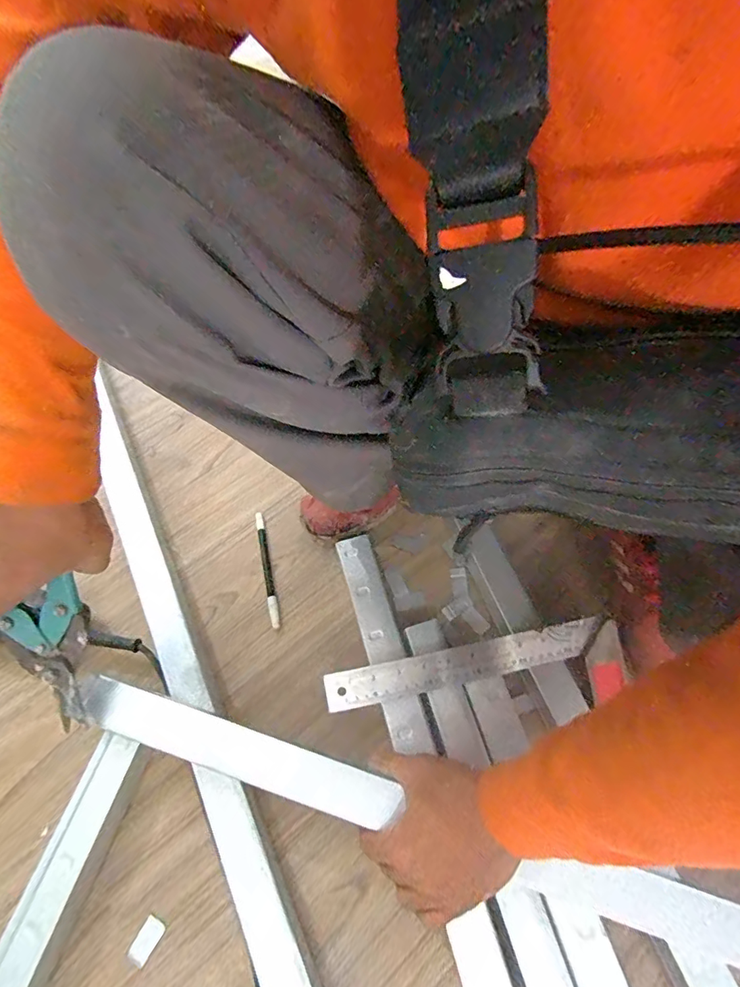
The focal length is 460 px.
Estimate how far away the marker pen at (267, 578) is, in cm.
55.3
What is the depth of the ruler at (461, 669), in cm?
46.5
